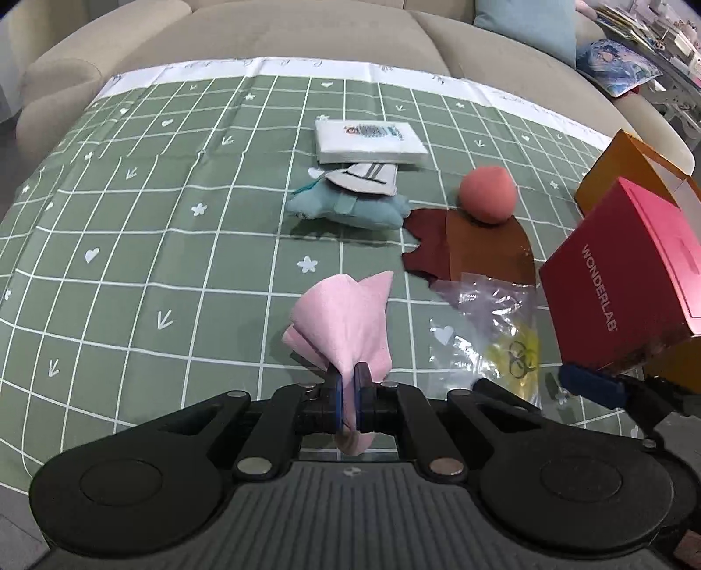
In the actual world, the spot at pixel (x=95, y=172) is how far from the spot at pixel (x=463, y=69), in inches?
About 24.5 in

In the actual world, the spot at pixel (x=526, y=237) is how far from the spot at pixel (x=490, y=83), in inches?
About 16.6 in

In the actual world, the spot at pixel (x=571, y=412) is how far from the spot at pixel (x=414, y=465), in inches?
About 7.9 in

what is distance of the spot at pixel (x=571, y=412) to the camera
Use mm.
About 189 mm

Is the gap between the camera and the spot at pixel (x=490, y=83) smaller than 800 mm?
Yep

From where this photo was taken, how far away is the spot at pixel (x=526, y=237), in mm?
About 251 mm

